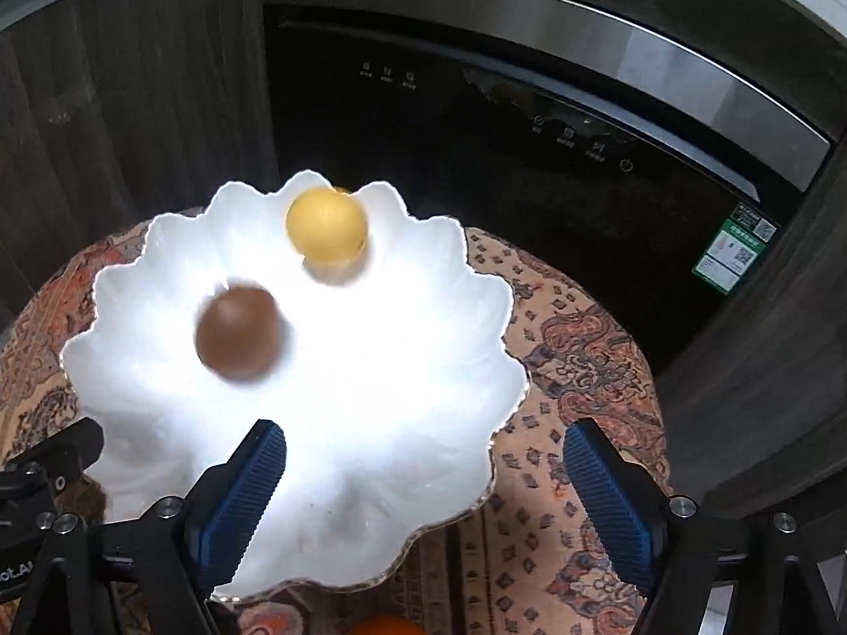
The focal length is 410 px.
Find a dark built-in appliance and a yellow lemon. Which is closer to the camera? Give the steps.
Dark built-in appliance: at (516, 121), depth ≈ 32.5 cm
Yellow lemon: at (326, 231), depth ≈ 25.6 cm
Comparison: 25.6 < 32.5
Closer: yellow lemon
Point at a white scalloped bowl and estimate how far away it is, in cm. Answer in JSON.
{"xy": [418, 384], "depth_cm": 26.0}
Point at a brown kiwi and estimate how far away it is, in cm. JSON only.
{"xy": [239, 338], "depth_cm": 22.0}
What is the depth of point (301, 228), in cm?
25.8
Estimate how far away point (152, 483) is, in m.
0.183
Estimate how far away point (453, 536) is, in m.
0.213
